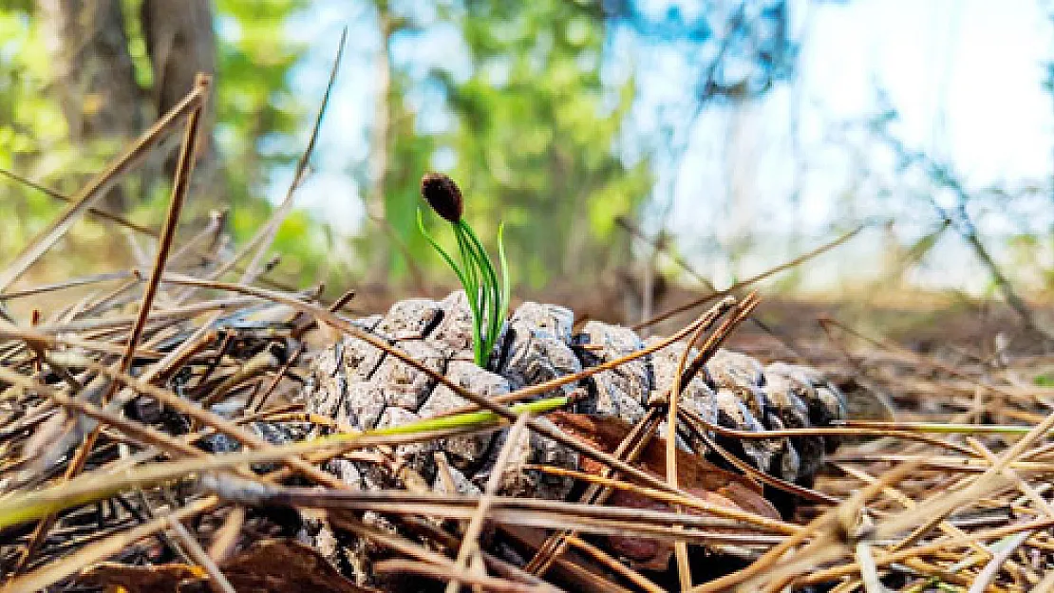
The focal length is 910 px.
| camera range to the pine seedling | 14.7 cm |
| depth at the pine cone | 14.6 cm |
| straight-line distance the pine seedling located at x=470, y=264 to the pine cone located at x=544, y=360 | 2.0 cm |
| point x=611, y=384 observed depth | 14.7 cm |
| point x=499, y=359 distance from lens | 14.6 cm |
